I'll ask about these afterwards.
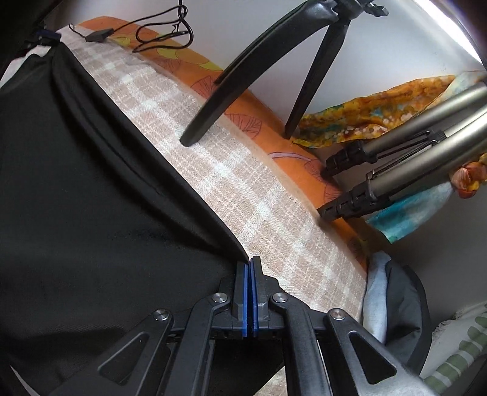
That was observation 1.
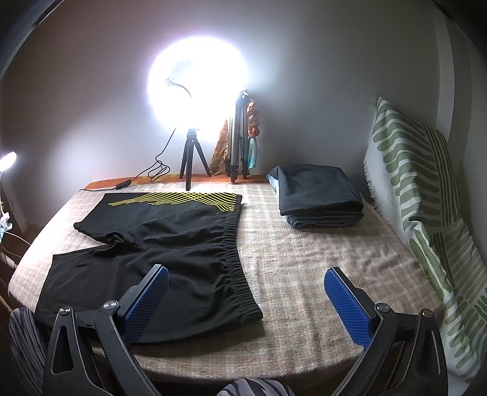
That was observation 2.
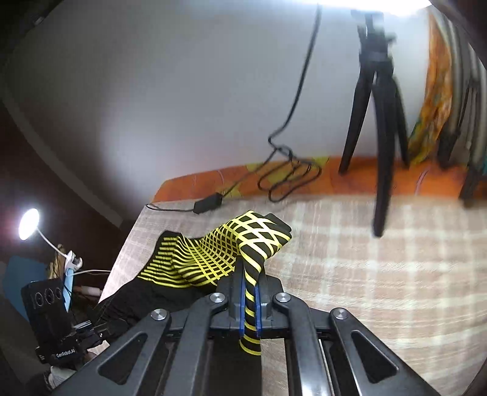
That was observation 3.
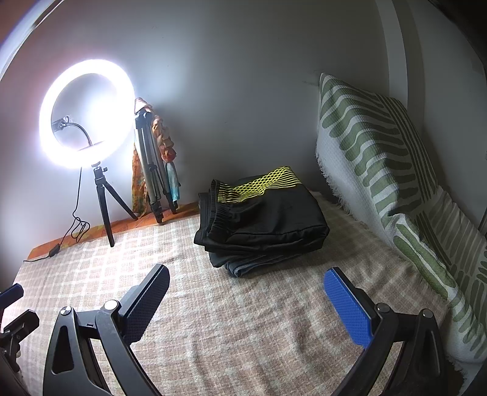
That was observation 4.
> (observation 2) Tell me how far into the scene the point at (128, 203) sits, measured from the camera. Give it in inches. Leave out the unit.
18
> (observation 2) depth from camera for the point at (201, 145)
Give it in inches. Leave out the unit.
23
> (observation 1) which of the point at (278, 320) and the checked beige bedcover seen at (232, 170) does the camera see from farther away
checked beige bedcover seen at (232, 170)
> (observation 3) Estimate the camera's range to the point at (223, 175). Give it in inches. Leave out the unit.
14
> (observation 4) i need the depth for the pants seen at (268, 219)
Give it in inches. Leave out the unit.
13
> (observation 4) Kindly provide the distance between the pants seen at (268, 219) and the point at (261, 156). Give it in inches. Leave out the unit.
11
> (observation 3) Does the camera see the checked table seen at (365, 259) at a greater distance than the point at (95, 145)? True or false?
false
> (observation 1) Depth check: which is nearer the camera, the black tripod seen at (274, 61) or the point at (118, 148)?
black tripod seen at (274, 61)
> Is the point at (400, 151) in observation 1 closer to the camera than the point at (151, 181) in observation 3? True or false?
true
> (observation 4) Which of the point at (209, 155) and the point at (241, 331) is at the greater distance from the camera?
point at (209, 155)
